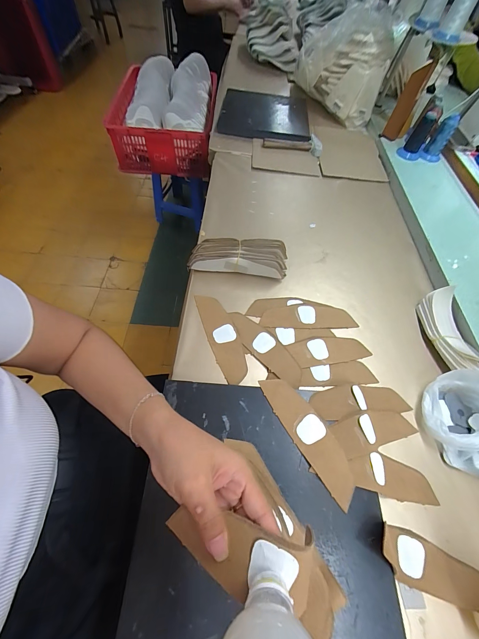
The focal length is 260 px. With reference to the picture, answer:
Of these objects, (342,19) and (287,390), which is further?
(342,19)

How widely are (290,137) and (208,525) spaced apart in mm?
998

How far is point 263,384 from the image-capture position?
0.41m

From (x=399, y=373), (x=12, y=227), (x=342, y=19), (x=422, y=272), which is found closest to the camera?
(x=399, y=373)

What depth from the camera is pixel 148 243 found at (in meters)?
1.56

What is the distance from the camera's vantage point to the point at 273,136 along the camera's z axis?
0.82 meters

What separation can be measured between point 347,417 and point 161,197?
5.007 feet

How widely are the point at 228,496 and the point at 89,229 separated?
191.4 cm

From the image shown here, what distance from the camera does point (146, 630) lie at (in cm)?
26.6

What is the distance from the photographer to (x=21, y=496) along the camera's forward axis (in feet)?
0.72

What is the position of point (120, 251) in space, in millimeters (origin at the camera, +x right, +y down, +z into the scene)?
(-721, -413, 1596)

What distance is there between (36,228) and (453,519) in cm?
213.9

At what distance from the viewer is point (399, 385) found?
17.84 inches

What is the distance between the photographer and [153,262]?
1.57 meters

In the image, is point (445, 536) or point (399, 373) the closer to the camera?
point (445, 536)

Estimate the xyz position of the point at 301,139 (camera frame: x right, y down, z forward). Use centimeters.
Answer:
(19.3, -56.4, 82.4)

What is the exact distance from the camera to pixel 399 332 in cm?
51.0

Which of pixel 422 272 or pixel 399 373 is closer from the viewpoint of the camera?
pixel 399 373

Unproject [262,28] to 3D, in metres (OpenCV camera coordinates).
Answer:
(0.099, -1.248, 1.132)

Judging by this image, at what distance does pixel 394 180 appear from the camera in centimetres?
77.8

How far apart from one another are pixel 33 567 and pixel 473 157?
1.30 m

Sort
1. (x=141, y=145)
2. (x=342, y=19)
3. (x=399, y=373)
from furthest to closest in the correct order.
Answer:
(x=141, y=145) > (x=342, y=19) > (x=399, y=373)

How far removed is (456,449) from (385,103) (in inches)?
47.50
